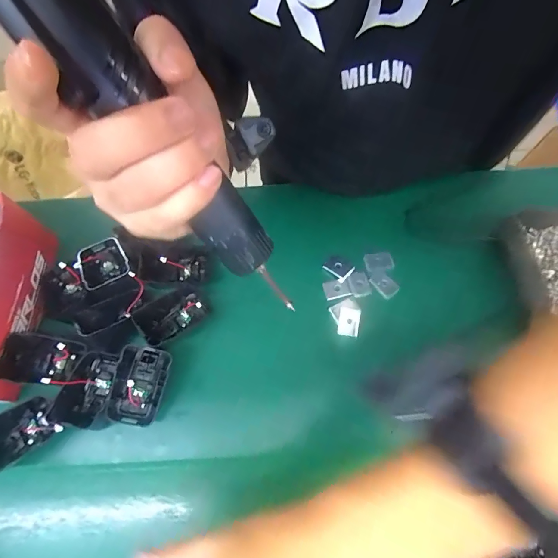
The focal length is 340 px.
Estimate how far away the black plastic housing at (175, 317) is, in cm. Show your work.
Edges: (141, 331), (201, 295)
Actual span ≈ 7.1 cm
Span in pixels = √((201 − 141)² + (331 − 295)²) = 70 px
Depth = focal length × actual span ÷ span in pixels = 340 × 7.1 ÷ 70 = 34.5 cm
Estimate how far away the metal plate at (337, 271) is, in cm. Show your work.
Edges: (328, 259), (350, 276)
Actual span ≈ 3.0 cm
Span in pixels = √((350 − 328)² + (276 − 259)²) = 28 px
Depth = focal length × actual span ÷ span in pixels = 340 × 3.0 ÷ 28 = 36.4 cm
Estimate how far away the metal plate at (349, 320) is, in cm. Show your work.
Edges: (350, 307), (346, 336)
Actual span ≈ 3.0 cm
Span in pixels = √((350 − 346)² + (336 − 307)²) = 29 px
Depth = focal length × actual span ÷ span in pixels = 340 × 3.0 ÷ 29 = 35.2 cm
